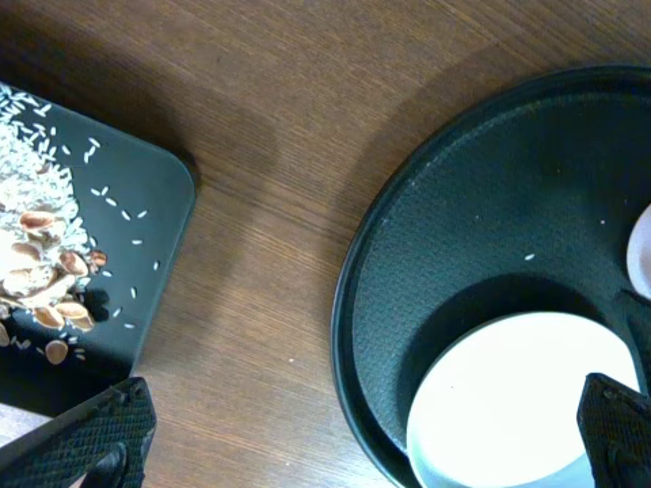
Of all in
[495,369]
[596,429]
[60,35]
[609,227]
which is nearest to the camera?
[596,429]

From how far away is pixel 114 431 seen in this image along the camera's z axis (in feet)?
0.281

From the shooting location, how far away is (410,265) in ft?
1.011

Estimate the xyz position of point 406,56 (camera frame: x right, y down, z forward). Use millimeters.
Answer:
(52, -120, 276)

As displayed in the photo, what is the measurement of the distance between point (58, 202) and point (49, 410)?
0.130m

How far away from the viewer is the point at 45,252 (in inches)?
11.74

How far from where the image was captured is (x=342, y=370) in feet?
1.037

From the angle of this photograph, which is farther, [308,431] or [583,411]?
[308,431]

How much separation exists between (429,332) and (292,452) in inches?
5.71

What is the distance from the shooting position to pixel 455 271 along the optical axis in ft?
1.016

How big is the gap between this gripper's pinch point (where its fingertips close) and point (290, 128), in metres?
0.224

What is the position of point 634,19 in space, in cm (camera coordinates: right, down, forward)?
(20.3, -14.8, 26.8)

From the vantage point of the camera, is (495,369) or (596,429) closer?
(596,429)

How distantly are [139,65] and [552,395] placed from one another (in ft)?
1.237

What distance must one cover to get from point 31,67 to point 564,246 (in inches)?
14.38

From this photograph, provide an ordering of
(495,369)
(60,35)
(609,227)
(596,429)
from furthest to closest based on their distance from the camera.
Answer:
1. (495,369)
2. (609,227)
3. (60,35)
4. (596,429)

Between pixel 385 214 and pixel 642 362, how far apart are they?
0.570 ft

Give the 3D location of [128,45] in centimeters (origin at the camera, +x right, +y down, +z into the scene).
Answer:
(-11.8, -12.0, 27.7)

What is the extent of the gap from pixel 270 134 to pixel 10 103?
152 millimetres

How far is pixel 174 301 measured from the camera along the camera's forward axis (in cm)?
31.8

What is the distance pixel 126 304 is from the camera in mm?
315

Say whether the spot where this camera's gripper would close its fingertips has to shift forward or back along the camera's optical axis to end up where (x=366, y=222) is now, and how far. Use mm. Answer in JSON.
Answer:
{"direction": "forward", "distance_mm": 195}

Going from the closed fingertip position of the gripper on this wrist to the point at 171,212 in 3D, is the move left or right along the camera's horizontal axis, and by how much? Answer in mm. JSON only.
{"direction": "left", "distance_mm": 108}

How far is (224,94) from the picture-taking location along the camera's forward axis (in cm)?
28.3

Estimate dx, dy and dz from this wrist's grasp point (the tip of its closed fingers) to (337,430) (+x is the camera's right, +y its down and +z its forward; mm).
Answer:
(1, 112, 251)

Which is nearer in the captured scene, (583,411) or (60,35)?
(583,411)

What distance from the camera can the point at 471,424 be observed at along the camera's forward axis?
0.340 metres
